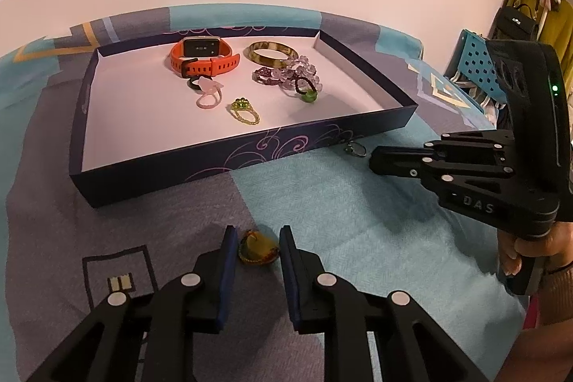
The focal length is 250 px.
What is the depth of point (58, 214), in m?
0.114
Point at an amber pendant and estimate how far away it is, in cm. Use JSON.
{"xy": [258, 248], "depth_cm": 11.9}
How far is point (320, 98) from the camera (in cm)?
23.0
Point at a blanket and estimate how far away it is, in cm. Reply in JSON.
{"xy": [334, 202], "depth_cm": 15.5}
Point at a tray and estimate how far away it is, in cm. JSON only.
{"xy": [160, 174], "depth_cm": 13.0}
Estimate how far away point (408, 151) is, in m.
0.155
